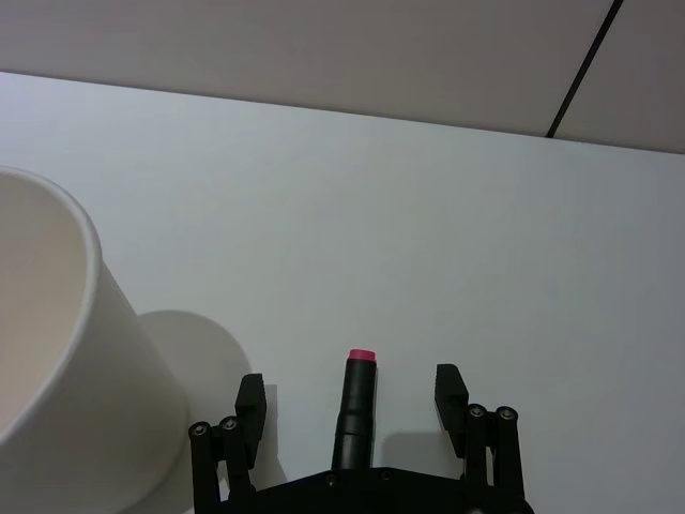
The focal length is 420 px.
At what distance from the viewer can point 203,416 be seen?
0.642ft

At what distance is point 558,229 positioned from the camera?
0.246 metres

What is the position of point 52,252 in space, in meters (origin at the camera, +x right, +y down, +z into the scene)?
(-0.093, -0.002, 0.135)

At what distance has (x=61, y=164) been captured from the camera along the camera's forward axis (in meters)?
0.274

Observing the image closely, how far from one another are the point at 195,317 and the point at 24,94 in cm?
23.7

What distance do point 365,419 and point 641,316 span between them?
16.0 centimetres

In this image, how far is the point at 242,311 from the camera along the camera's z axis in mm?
224

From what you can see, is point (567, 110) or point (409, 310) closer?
point (409, 310)

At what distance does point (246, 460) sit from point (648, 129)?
30.0 cm

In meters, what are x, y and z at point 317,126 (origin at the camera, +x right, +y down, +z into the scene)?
(-0.016, -0.089, 0.289)

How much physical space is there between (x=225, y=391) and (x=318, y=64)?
0.692ft

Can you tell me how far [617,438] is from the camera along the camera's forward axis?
0.652ft

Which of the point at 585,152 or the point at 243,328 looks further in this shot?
the point at 585,152

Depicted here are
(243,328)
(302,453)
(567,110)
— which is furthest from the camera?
(567,110)

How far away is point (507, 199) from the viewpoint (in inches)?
10.10

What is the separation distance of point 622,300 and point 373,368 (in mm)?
144

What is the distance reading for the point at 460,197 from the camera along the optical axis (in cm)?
25.9

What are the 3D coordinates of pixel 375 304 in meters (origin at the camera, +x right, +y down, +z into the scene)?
(0.018, 0.025, 0.227)

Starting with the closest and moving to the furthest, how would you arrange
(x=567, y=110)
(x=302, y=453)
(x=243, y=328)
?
(x=302, y=453), (x=243, y=328), (x=567, y=110)

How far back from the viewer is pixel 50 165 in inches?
10.76

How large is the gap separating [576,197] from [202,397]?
0.788ft

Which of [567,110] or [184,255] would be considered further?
[567,110]

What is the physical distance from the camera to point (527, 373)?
212 mm
